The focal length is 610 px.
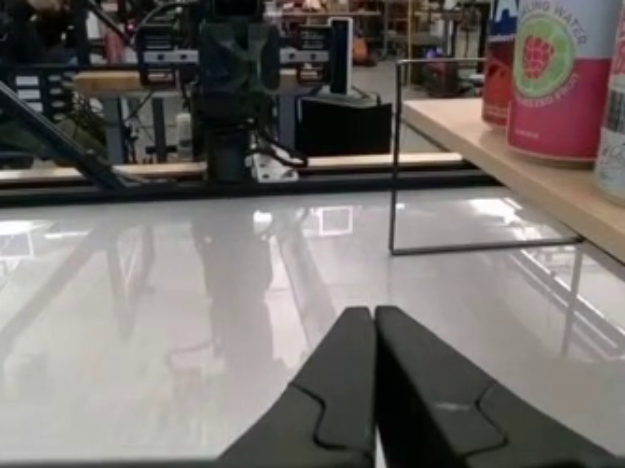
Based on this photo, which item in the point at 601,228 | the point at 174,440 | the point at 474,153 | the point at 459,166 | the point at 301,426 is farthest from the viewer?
the point at 459,166

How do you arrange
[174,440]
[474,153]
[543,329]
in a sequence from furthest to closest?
[543,329]
[474,153]
[174,440]

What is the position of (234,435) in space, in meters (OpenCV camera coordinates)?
(-0.045, 0.116, 0.348)

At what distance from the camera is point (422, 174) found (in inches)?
30.71

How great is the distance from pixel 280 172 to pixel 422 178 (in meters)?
0.18

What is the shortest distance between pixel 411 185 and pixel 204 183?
0.26 m

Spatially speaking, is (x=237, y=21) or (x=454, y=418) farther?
(x=237, y=21)

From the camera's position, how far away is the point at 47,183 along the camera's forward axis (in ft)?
2.49

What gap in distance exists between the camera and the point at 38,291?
51.6cm

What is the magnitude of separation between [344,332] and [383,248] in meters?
0.50

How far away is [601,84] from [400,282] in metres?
0.27

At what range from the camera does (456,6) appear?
12.957 feet

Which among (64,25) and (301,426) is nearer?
(301,426)

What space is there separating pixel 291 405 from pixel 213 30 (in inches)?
20.53

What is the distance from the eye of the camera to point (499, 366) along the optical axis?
407 millimetres

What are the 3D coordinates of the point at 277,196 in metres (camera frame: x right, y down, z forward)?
(-0.043, -0.045, 0.744)

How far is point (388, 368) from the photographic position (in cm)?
8.5

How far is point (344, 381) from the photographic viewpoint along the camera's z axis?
0.08 meters

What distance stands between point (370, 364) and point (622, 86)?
22.5cm

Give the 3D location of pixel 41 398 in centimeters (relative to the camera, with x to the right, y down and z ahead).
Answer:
(-17.0, 10.3, 38.2)

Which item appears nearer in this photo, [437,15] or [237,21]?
[237,21]

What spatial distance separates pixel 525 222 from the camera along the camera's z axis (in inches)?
25.74

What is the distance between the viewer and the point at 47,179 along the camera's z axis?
775mm
